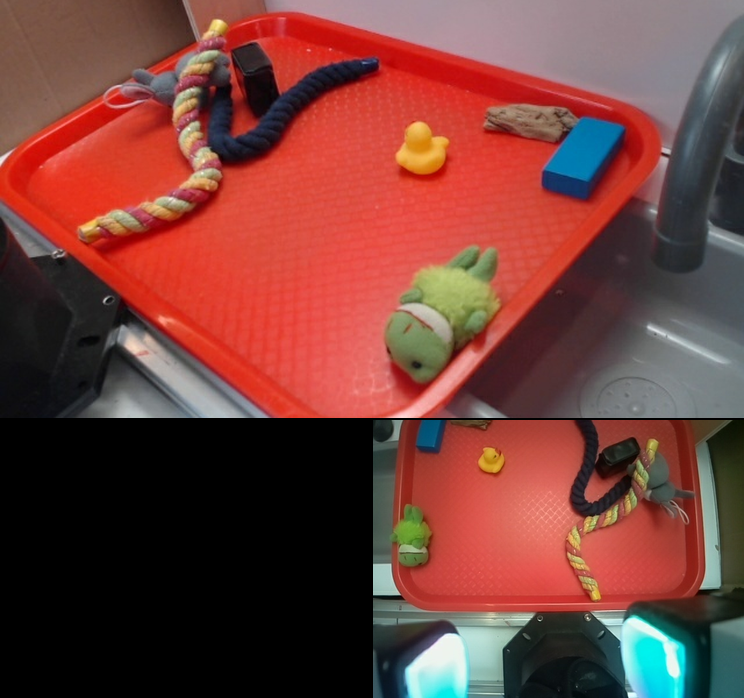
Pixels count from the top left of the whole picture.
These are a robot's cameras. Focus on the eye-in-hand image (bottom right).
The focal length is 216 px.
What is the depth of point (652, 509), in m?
0.295
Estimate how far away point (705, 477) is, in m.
0.312
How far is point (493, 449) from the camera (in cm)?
27.4
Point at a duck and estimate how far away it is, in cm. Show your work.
Location: (491, 460)
Endpoints: (480, 456), (503, 466)
Apparent size = √((503 − 480)² + (466 − 456)²) = 25 px
Actual size ≈ 3.3 cm
Distance from the camera = focal length × actual size / apparent size = 216 × 3.3 / 25 = 28.5 cm
